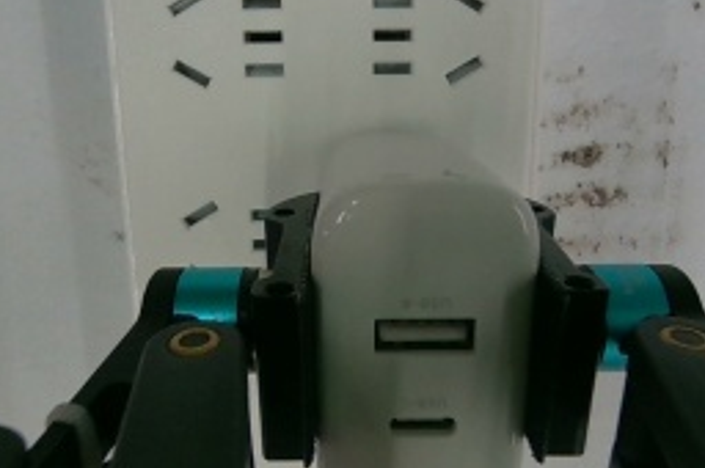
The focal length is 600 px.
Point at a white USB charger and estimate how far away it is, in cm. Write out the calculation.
Pixel: (425, 356)
Edge pixels: (320, 348), (524, 348)
Apparent size = 524 − 320 = 204 px
Real size ≈ 2.8 cm
Depth = focal length × real size / apparent size = 600 × 2.8 / 204 = 8.2 cm
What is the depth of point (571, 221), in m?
0.156
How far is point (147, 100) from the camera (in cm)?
11.9
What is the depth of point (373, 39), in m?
0.117
